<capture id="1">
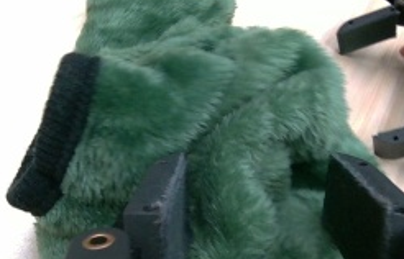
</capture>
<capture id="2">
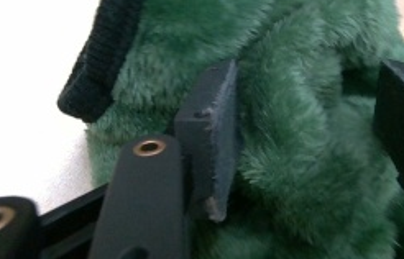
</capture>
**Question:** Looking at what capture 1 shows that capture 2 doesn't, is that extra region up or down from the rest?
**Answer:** up

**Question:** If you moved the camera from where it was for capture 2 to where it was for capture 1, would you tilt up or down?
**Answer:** up

